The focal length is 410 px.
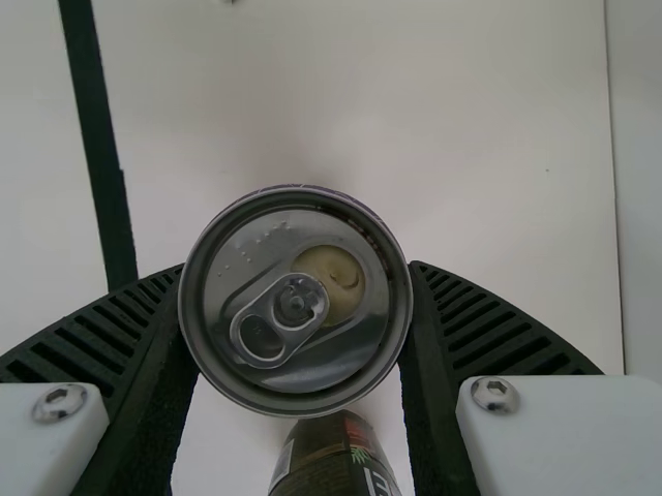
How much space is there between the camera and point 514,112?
9.67 inches

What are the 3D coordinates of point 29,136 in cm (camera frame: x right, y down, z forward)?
(-17.4, -6.4, 23.1)

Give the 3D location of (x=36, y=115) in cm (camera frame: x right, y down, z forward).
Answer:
(-16.9, -7.6, 23.0)

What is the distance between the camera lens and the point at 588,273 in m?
0.26

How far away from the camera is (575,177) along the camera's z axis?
251 millimetres

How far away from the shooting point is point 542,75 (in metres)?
0.24

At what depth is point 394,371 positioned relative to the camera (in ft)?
0.83

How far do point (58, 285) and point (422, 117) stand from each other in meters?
0.24

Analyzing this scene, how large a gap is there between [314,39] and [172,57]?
83 mm

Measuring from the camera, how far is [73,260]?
237 millimetres

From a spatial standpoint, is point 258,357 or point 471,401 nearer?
point 471,401

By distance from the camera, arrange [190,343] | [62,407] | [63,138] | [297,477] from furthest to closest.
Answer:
[63,138], [297,477], [190,343], [62,407]

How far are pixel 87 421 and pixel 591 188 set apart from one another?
283 millimetres

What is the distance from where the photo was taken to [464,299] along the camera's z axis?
0.313ft

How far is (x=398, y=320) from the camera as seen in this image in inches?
3.71

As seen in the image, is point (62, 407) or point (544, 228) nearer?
point (62, 407)

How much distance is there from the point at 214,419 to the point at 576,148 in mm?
280

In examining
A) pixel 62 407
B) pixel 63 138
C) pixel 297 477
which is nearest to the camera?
pixel 62 407

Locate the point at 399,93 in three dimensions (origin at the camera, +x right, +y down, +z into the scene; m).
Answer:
(0.040, -0.092, 0.241)

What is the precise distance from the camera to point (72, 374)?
0.249 ft

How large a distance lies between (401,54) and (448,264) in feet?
0.42

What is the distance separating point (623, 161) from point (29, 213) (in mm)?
358

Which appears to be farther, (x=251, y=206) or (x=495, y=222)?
(x=495, y=222)
